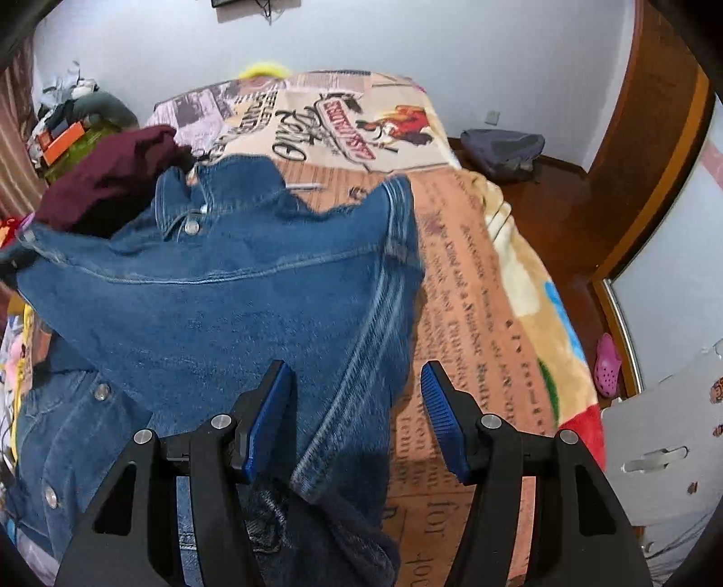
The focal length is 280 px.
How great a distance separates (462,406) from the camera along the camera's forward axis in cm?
8.4

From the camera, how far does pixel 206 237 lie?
26.0 cm

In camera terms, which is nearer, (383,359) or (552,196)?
(383,359)

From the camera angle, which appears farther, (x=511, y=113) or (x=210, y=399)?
(x=511, y=113)

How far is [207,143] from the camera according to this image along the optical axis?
451 mm

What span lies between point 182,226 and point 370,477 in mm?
299

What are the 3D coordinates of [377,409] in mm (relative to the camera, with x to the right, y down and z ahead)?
(11, 50, 120)

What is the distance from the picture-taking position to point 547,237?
3.331ft

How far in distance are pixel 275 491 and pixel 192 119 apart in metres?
0.73

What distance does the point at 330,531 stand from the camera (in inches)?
3.53

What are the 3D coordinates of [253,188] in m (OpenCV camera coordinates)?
(-0.113, -0.126, 0.286)

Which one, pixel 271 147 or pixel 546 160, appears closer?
pixel 271 147

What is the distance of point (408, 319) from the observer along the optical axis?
149 millimetres

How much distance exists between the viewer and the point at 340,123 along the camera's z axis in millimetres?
486

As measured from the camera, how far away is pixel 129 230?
278 millimetres

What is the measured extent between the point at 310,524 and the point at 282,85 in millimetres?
746

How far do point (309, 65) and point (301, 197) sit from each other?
120.8cm

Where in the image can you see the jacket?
(235, 307)
